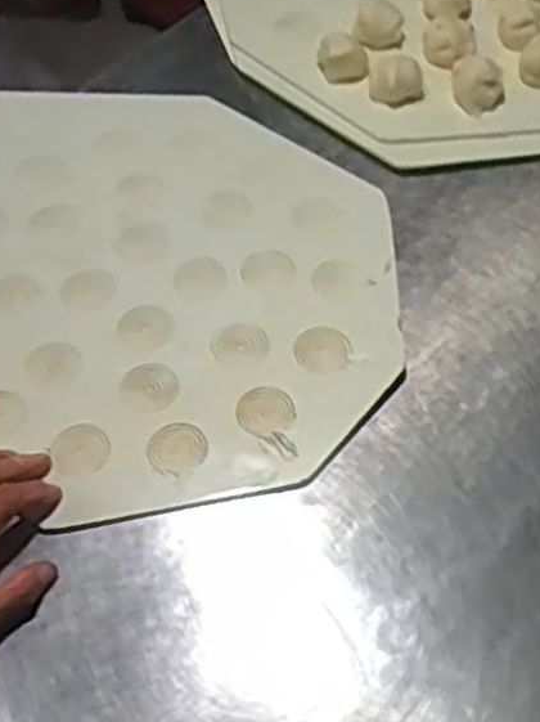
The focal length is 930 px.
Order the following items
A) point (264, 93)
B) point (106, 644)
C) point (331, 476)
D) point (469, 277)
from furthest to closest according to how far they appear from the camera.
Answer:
point (264, 93) → point (469, 277) → point (331, 476) → point (106, 644)

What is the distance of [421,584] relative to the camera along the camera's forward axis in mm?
619

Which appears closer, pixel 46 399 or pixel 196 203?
pixel 46 399

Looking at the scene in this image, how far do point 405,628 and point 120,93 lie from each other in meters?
0.544

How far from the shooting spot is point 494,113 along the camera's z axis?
84.3cm

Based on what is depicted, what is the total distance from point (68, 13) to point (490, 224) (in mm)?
1382

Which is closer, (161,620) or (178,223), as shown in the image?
(161,620)

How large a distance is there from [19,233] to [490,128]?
16.46 inches

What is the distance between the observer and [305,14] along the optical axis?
36.14 inches

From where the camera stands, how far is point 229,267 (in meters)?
0.764

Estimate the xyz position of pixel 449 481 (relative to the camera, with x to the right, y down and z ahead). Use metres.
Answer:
(0.130, 0.087, 0.664)

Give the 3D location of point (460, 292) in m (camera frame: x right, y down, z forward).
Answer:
(0.156, -0.055, 0.762)

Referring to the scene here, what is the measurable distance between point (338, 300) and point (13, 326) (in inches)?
9.91

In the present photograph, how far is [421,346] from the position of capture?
2.393ft

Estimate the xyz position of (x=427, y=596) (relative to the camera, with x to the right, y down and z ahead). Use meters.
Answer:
(0.106, 0.158, 0.615)

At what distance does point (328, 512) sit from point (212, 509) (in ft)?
0.265

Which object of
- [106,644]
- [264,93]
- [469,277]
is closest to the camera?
[106,644]

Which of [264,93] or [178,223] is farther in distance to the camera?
[264,93]

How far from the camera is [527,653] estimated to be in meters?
0.591

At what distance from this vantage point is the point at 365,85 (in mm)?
863

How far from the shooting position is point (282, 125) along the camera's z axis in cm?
86.5

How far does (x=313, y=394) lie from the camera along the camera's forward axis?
69.5cm

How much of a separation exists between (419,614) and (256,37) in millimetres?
563
